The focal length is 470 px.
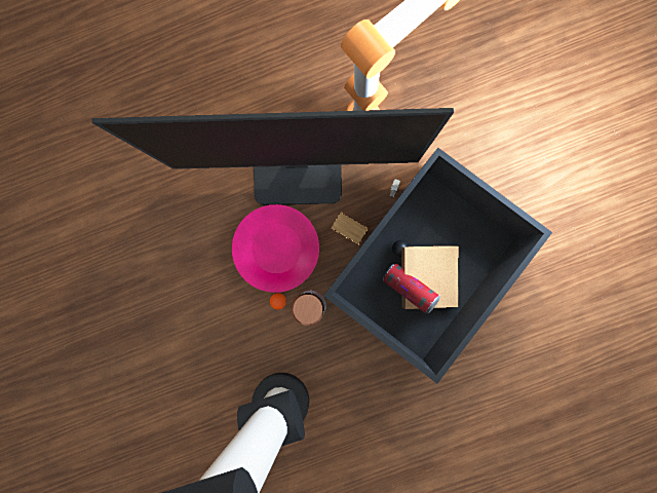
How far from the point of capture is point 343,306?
3.252ft

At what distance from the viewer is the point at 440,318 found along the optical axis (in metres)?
1.15

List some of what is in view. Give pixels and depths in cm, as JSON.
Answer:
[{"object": "plate", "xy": [275, 249], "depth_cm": 116.8}, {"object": "block", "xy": [349, 228], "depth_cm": 114.3}, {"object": "monitor", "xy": [285, 145], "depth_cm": 91.0}, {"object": "can", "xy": [308, 307], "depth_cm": 105.3}]

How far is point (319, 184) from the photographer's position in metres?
1.17

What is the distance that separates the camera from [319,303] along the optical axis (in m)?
1.05

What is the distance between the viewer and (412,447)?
114.1cm

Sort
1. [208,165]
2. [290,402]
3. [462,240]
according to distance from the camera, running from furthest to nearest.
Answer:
[462,240] → [208,165] → [290,402]

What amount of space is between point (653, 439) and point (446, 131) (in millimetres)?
893

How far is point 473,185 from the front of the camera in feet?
3.33

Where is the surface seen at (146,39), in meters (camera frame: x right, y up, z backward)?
(-0.469, 0.533, -1.206)

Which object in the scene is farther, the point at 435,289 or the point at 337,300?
the point at 435,289

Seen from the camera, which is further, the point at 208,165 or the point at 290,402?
the point at 208,165

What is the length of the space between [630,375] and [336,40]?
3.602ft

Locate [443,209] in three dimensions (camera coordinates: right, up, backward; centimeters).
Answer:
(28.6, 9.3, -115.9)

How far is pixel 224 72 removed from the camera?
3.922ft

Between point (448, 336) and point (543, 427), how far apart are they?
0.34 meters

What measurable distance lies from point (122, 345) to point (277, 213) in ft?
1.68

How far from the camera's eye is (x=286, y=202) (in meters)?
1.17
